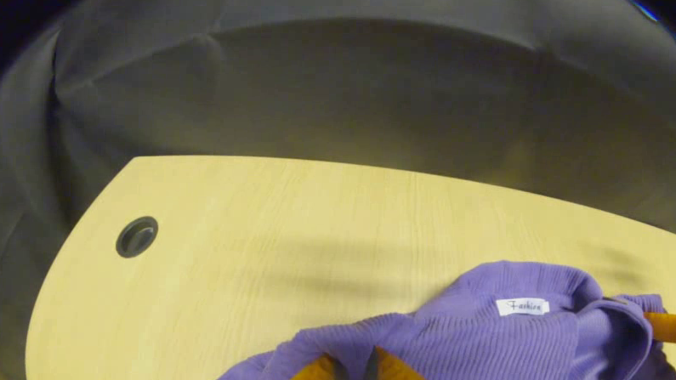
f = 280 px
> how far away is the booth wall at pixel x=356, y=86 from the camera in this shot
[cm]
~24.8 cm
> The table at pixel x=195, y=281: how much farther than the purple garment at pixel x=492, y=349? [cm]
~8.4 cm
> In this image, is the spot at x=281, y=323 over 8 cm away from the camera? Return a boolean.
true
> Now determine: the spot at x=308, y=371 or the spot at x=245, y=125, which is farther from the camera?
the spot at x=245, y=125
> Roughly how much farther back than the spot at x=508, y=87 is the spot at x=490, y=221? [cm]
~4.4 cm
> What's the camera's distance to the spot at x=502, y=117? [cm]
~22.3 cm
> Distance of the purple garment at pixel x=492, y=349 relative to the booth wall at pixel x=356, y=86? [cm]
~26.9 cm
